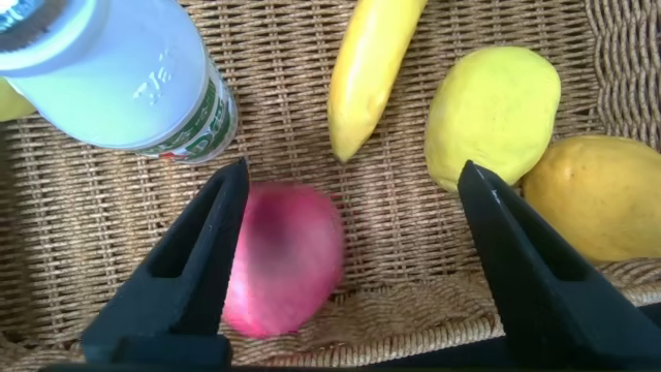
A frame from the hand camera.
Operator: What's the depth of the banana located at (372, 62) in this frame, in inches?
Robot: I'd say 6.8 inches.
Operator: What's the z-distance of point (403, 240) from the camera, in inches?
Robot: Roughly 8.3 inches.
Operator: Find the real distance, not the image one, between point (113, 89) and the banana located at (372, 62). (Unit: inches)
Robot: ~5.0 inches
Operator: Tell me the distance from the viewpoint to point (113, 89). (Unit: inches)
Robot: I'd say 3.1 inches.
